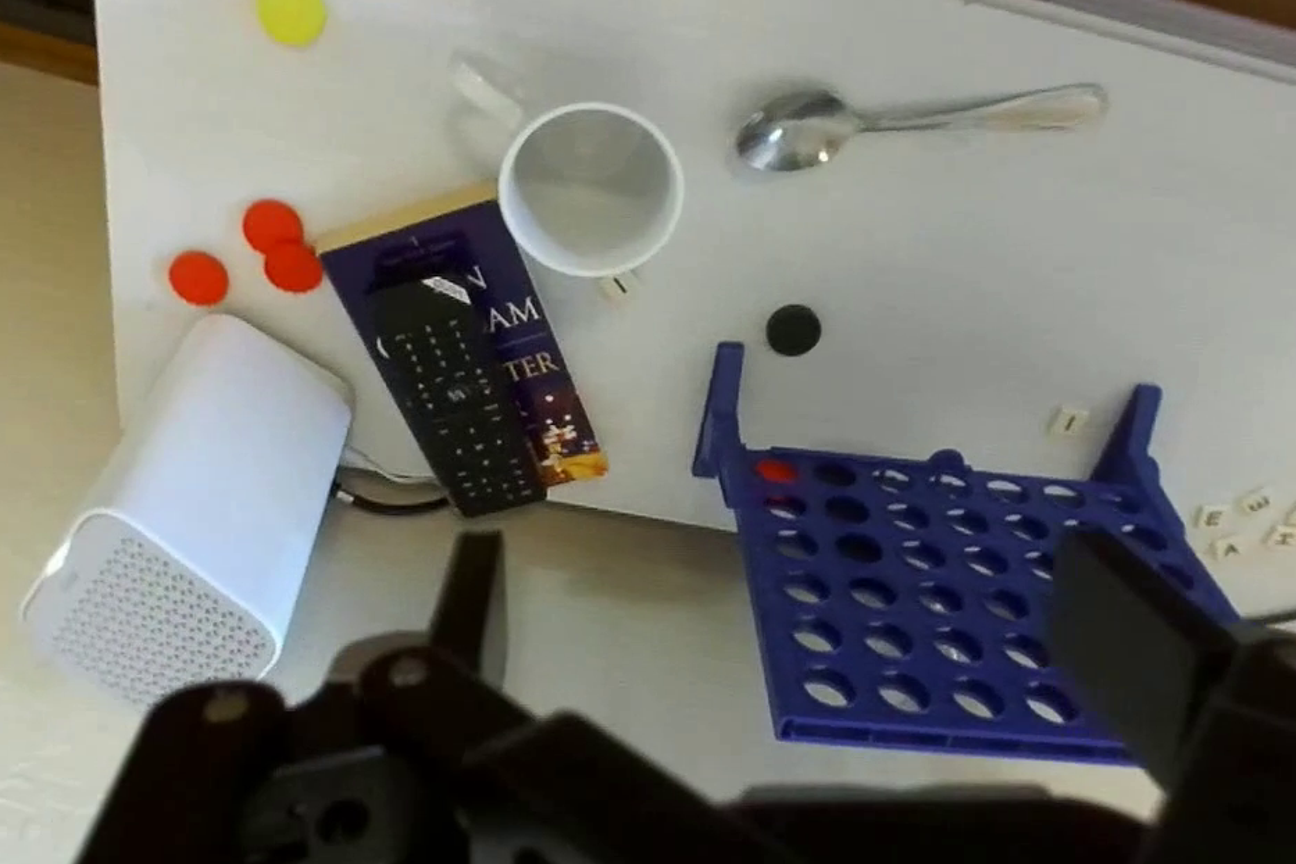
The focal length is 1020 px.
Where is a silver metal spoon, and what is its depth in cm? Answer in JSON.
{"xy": [792, 136], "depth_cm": 51.8}
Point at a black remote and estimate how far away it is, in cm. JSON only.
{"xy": [447, 375], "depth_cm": 56.1}
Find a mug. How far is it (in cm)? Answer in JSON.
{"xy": [589, 164], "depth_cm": 53.0}
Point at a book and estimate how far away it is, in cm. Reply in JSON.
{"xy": [441, 236], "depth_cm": 54.0}
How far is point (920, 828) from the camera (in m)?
0.09
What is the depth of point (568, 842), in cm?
8.3
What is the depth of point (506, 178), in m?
0.45
